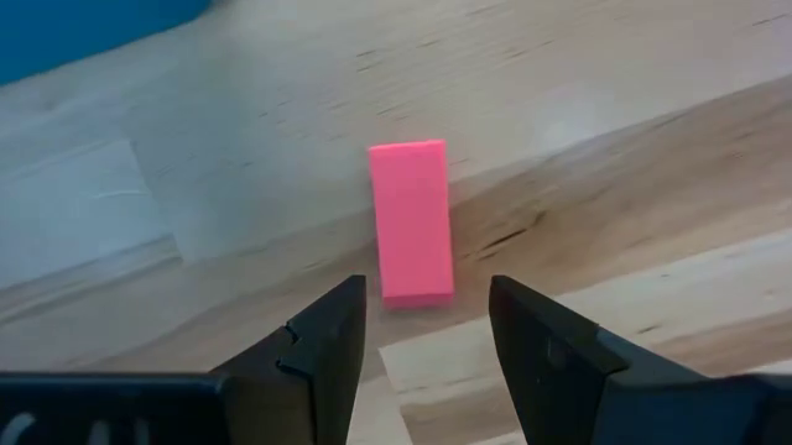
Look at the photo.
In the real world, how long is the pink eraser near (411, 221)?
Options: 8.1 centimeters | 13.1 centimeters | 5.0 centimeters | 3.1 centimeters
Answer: 5.0 centimeters
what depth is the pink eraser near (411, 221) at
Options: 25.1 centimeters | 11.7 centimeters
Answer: 11.7 centimeters
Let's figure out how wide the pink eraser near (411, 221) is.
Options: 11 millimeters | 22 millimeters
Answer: 22 millimeters
